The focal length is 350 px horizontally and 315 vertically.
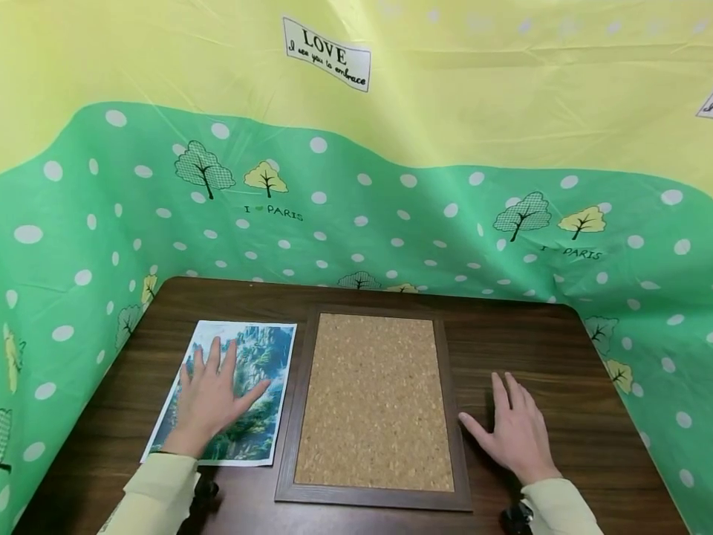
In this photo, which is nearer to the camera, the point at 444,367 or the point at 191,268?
the point at 444,367

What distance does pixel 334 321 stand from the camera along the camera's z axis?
75.8cm

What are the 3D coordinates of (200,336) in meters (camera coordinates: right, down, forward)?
(-0.325, 0.159, 0.724)

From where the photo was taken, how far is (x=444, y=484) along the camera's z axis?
542mm

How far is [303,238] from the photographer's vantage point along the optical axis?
71.1 centimetres

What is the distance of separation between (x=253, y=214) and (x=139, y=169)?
0.660 ft

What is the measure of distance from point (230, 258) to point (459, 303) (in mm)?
550

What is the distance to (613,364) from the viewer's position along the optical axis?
70.2cm

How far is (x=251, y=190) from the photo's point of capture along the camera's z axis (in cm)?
62.4

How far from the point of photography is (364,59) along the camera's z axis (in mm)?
386

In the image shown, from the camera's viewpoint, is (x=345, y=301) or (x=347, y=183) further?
(x=345, y=301)

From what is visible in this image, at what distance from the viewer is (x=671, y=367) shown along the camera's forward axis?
566mm

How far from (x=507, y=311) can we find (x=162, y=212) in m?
0.786

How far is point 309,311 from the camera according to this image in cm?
76.7

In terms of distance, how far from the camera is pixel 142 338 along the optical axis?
0.712m

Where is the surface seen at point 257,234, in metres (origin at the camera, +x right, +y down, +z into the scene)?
(-0.204, -0.075, 0.718)

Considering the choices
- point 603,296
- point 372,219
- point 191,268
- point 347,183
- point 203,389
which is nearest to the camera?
point 203,389

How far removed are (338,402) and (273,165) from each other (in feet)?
1.556

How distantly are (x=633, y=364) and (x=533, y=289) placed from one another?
0.231m

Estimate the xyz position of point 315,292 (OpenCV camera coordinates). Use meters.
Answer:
(-0.097, 0.065, 0.827)

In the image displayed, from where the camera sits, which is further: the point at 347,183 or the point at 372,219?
the point at 372,219

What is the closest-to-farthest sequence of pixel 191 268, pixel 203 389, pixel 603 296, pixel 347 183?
1. pixel 203 389
2. pixel 347 183
3. pixel 603 296
4. pixel 191 268

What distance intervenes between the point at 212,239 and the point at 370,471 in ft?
1.887
